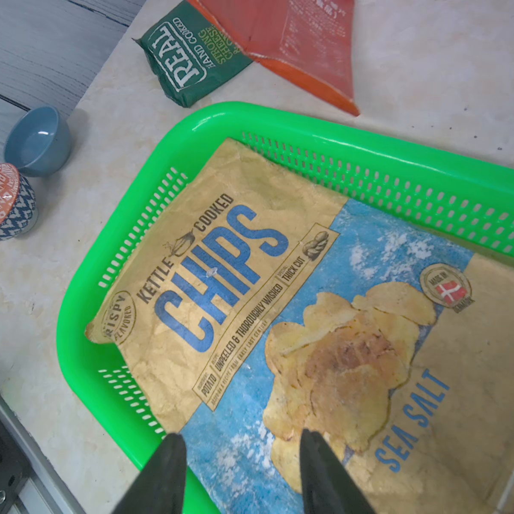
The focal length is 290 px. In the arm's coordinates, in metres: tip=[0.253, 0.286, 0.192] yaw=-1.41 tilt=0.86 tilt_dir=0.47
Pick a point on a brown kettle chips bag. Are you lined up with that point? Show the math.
Brown kettle chips bag: at (287, 313)
Going straight down, the gripper lands at: (292, 415)
Error right in the picture ≈ -0.001 m
Error up in the picture ≈ 0.058 m
Picture right, in the arm's axes = (cos(yaw), sin(yaw)) = (cos(-1.41), sin(-1.41)) = (0.160, -0.987)
Picture up, in the arm's axes = (-sin(yaw), cos(yaw)) = (0.987, 0.160)
Move = error right × picture right + error up × picture up = -0.001 × (0.160, -0.987) + 0.058 × (0.987, 0.160) = (0.057, 0.010) m
Goal = tip + move = (0.253, 0.286) + (0.057, 0.010) = (0.310, 0.296) m
Distance to move = √(0.057² + 0.010²) = 0.058 m
Lined up (within 0.02 m)? 0.058 ≥ 0.02, so no
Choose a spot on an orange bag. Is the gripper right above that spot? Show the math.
Orange bag: at (313, 54)
Going straight down, the gripper lands at: (292, 415)
Error right in the picture ≈ 0.030 m
Error up in the picture ≈ 0.318 m
Picture right, in the arm's axes = (cos(yaw), sin(yaw)) = (cos(-1.41), sin(-1.41)) = (0.160, -0.987)
Picture up, in the arm's axes = (-sin(yaw), cos(yaw)) = (0.987, 0.160)
Move = error right × picture right + error up × picture up = 0.030 × (0.160, -0.987) + 0.318 × (0.987, 0.160) = (0.319, 0.021) m
Goal = tip + move = (0.253, 0.286) + (0.319, 0.021) = (0.572, 0.307) m
Distance to move = √(0.319² + 0.021²) = 0.320 m
Lined up (within 0.02 m)? 0.320 ≥ 0.02, so no
